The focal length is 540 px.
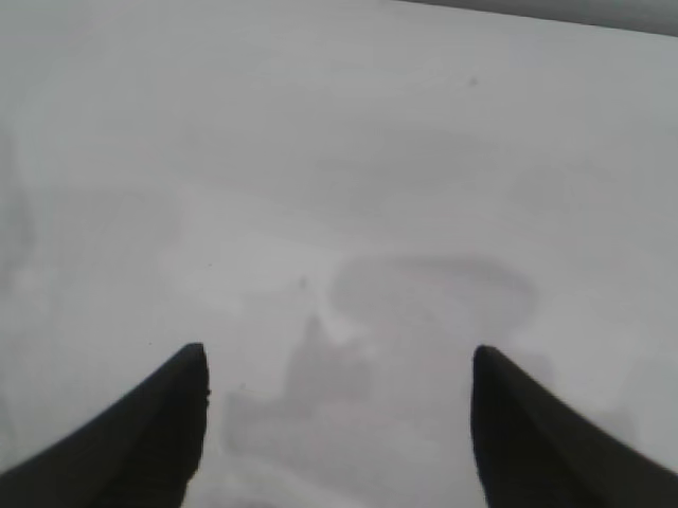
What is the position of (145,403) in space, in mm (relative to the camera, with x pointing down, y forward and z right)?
(27, 92, -33)

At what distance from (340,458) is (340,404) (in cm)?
2.1

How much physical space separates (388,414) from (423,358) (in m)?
0.03

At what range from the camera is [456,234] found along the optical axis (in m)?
0.23

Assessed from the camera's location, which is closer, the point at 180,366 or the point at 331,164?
the point at 180,366

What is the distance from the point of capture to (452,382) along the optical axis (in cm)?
22.0

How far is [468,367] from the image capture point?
0.721 ft

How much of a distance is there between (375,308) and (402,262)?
23mm

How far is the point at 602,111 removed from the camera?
23.2cm

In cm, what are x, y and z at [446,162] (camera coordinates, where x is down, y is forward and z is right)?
(-3.5, 23.8, 4.6)

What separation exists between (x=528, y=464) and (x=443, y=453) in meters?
0.13

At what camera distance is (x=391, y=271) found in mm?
233

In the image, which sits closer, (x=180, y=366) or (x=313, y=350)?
(x=180, y=366)

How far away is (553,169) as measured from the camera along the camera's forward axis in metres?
0.23

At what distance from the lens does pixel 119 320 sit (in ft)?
0.81

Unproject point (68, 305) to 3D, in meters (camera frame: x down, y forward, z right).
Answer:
(0.029, 0.254, -0.127)

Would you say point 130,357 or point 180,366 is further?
point 130,357

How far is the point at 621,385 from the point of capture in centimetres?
21.0

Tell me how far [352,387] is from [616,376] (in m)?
0.10

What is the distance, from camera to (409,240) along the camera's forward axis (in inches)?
9.20

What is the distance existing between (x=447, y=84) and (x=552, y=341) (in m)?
0.12
